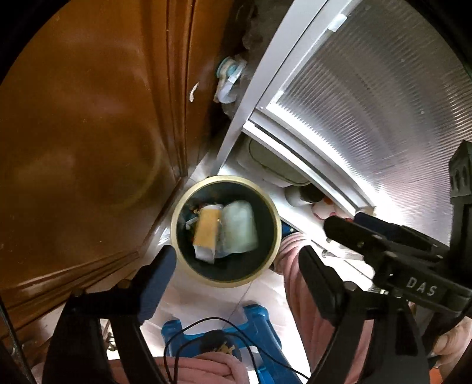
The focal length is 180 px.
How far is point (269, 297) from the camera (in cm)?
60.4
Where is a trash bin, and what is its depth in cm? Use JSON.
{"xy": [235, 270], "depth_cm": 42.7}
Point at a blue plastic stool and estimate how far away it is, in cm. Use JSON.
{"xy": [258, 327], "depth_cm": 44.9}
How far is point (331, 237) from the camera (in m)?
0.124
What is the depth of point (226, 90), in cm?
21.6
